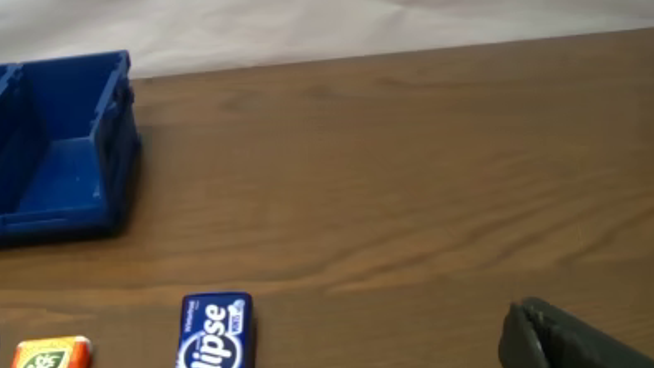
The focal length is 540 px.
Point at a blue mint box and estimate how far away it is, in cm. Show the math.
Pixel: (216, 347)
Edges: (176, 357), (252, 359)
Apparent size = sqrt((252 - 176)^2 + (359 - 357)^2) = 76 px
Physical size ≈ 3.7 cm
Distance = focal length * physical size / apparent size = 540 * 3.7 / 76 = 26.3 cm
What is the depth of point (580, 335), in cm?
7.9
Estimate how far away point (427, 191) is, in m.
0.404
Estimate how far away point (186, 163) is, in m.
0.464
